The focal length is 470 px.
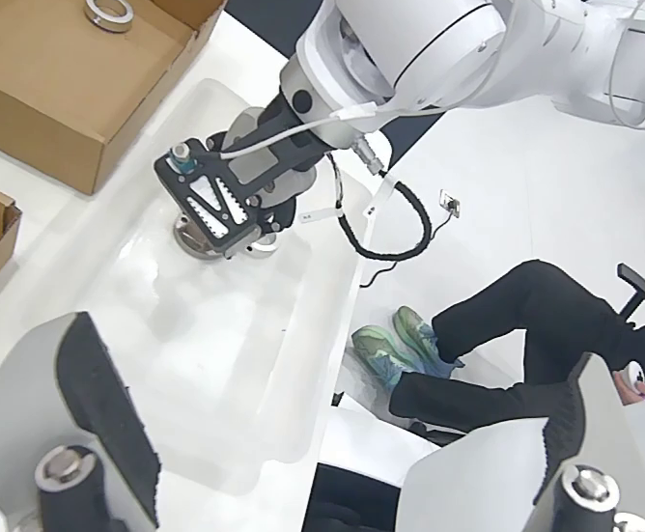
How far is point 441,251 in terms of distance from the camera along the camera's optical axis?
79.19 inches

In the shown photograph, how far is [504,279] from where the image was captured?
1323 millimetres

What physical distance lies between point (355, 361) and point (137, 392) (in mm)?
1092

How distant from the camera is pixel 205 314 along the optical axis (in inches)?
16.78

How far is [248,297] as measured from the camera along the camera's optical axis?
461 millimetres

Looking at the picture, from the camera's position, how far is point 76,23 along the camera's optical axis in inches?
20.71

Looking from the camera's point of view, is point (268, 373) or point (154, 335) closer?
point (154, 335)

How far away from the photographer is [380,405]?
137.9 cm

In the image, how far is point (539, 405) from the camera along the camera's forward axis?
1047 millimetres

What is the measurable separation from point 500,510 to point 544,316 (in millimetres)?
978

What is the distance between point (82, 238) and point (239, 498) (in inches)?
10.09

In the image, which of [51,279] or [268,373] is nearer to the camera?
[51,279]

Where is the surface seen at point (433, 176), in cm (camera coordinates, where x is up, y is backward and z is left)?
(43.1, -229.8, -53.6)

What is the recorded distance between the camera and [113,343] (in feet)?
1.21

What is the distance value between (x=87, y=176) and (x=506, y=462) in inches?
17.48

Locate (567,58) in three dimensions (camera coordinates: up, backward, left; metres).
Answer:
(0.151, -0.347, -0.178)

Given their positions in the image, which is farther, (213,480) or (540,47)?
(213,480)

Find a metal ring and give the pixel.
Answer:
(108, 8)
